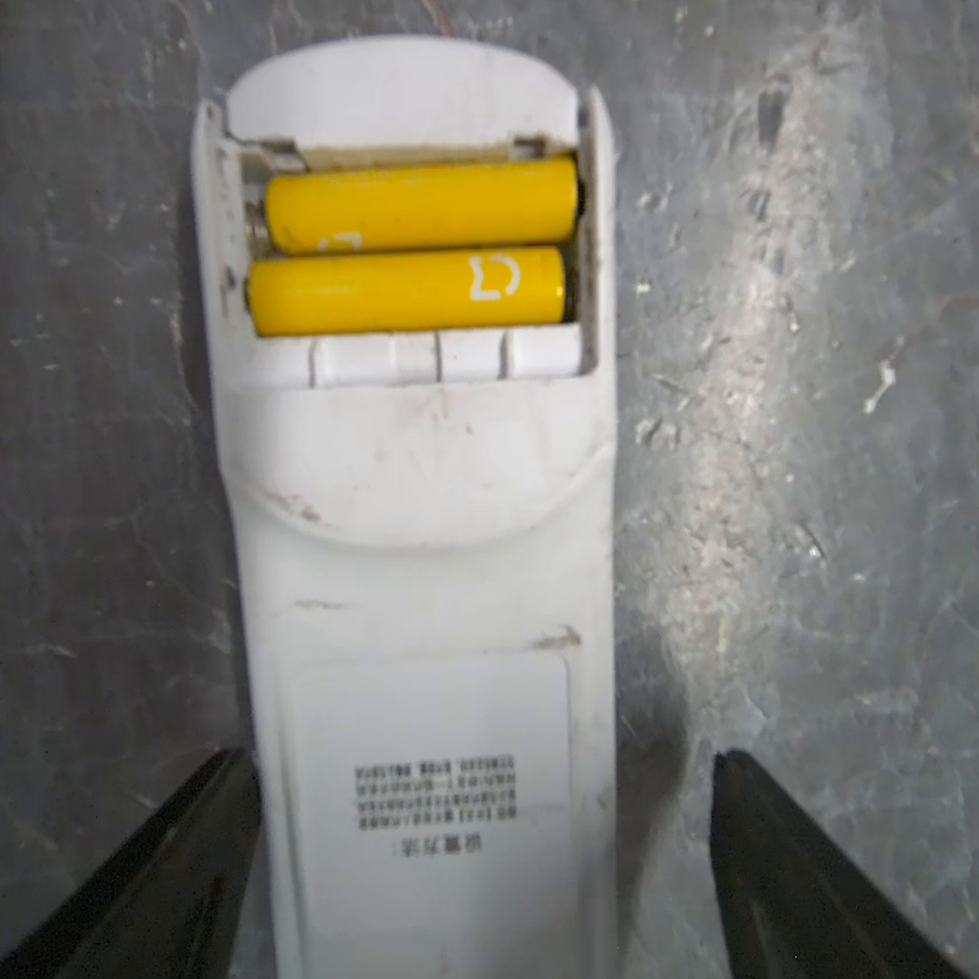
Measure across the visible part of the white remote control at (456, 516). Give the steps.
Physical span ≈ 5.5 cm
Opposite edges: (231, 518), (614, 515)
Span in the image = √((614 − 231)² + (518 − 515)²) = 383 px
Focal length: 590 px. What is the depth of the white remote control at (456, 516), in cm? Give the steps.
Depth = focal length × physical span / span in the image = 590 × 5.5 / 383 = 8.5 cm
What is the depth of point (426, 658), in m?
0.085
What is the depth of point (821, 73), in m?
0.093
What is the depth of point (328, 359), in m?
0.079
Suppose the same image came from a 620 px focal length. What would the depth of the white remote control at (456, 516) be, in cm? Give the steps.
Depth = focal length × physical span / span in the image = 620 × 5.5 / 383 = 8.9 cm
